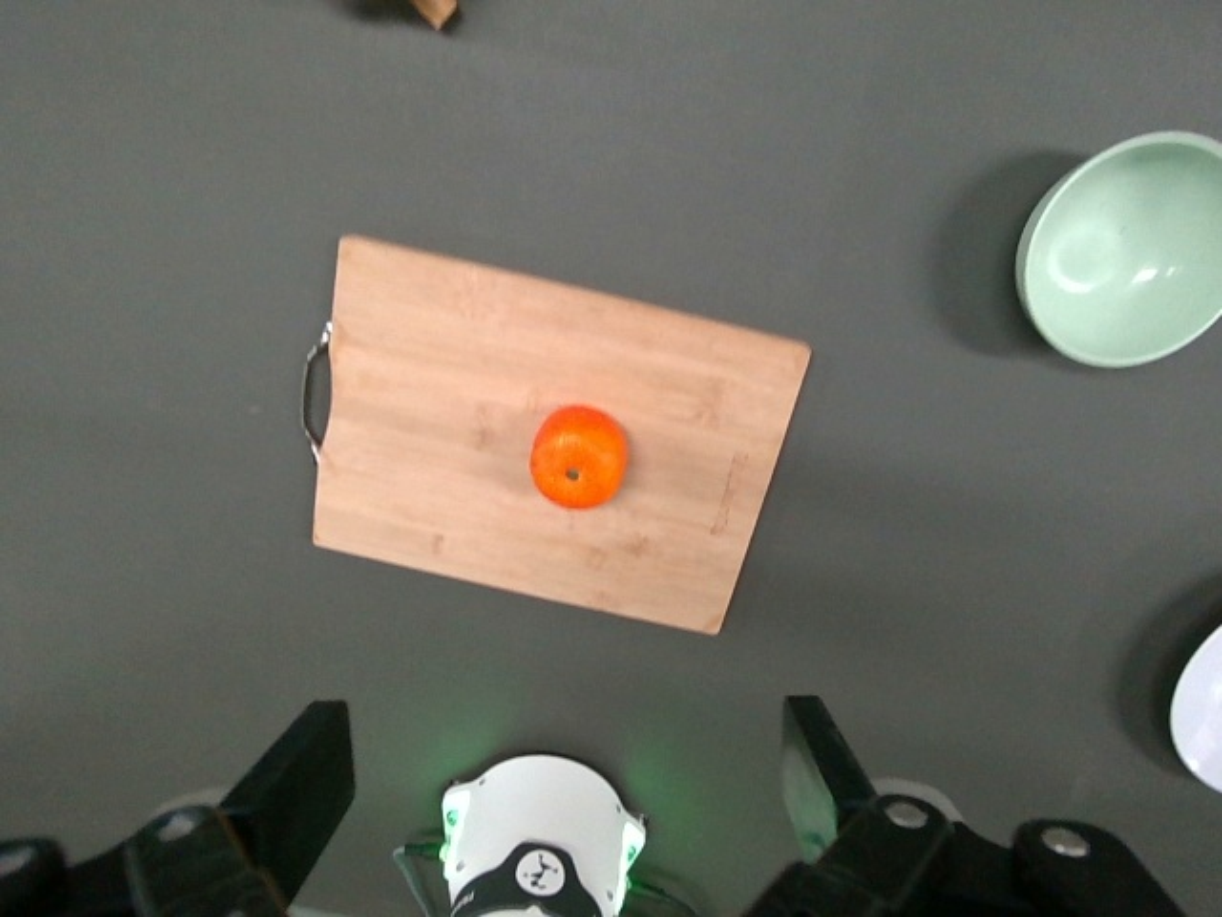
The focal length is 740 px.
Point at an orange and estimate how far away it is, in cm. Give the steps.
Location: (579, 453)
Endpoints: (563, 504), (595, 410)
Apparent size = sqrt((595 - 563)^2 + (504 - 410)^2) = 99 px
Real size ≈ 6.9 cm
Depth = focal length * real size / apparent size = 740 * 6.9 / 99 = 51.6 cm
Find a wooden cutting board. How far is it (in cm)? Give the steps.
Location: (455, 354)
Endpoints: (333, 390), (765, 491)
Apparent size = sqrt((765 - 333)^2 + (491 - 390)^2) = 444 px
Real size ≈ 32.5 cm
Depth = focal length * real size / apparent size = 740 * 32.5 / 444 = 54.2 cm
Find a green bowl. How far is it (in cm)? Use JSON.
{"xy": [1117, 268], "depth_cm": 48.9}
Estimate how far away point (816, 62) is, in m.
0.46
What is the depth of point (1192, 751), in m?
0.60
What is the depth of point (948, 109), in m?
0.47
